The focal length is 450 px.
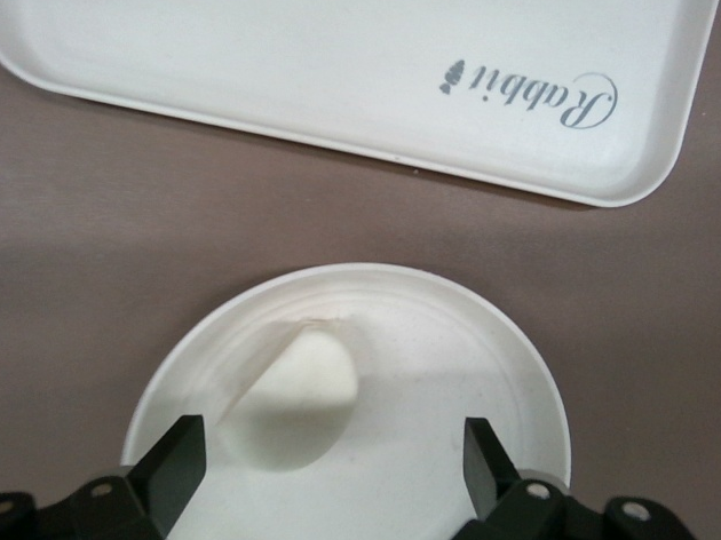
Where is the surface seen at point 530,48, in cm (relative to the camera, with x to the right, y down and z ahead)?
(7.8, -10.2, 20.4)

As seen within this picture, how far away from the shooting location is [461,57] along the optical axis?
0.201m

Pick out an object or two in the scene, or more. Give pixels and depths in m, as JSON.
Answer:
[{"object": "plate", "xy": [513, 360], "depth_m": 0.197}, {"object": "pale oval bun", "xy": [303, 389], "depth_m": 0.187}]

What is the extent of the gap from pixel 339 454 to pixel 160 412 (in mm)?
81

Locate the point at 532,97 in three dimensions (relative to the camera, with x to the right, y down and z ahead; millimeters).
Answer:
(80, -80, 206)

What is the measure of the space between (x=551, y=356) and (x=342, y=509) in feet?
0.420

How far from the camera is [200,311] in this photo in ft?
0.670

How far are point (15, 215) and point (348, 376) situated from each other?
0.525ft

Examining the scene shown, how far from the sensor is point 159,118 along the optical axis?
7.60 inches

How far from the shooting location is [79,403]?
203 millimetres

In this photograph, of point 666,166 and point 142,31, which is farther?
point 666,166

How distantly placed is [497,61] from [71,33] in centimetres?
18.2

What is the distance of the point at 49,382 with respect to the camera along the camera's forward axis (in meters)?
0.200

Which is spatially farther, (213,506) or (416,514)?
(416,514)

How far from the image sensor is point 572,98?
0.684ft

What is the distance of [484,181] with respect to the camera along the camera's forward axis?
0.205 m

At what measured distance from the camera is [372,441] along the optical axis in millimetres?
206
